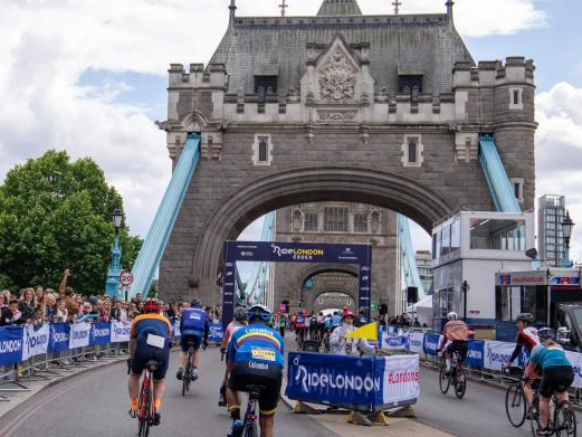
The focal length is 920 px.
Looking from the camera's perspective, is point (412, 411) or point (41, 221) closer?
point (412, 411)

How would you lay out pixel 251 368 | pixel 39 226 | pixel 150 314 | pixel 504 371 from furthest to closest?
1. pixel 39 226
2. pixel 504 371
3. pixel 150 314
4. pixel 251 368

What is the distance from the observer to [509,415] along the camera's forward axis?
12897 mm

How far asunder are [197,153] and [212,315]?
7168 millimetres

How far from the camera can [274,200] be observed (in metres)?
39.6

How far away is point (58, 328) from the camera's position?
18367mm

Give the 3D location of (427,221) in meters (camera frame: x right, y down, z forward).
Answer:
(5.80, 0.14, 39.39)

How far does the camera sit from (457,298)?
25.9m

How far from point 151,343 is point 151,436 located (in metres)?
1.02

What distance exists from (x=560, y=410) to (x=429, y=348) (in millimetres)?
15486

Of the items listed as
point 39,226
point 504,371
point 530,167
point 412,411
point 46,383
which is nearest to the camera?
point 412,411

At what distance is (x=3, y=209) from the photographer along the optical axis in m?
45.6

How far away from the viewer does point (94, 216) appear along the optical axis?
1821 inches

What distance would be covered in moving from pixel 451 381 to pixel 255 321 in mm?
8883

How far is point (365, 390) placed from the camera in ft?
41.4

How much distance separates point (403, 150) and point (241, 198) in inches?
278

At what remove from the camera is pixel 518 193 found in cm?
3740

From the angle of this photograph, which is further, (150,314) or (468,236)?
(468,236)

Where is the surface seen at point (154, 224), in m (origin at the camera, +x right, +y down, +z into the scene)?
(-5.45, 0.22, 36.91)

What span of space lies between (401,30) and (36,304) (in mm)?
30367

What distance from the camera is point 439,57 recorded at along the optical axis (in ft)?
138

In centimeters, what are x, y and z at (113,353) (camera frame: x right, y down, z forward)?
(-490, 373, 2544)

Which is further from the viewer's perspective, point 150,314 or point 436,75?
point 436,75
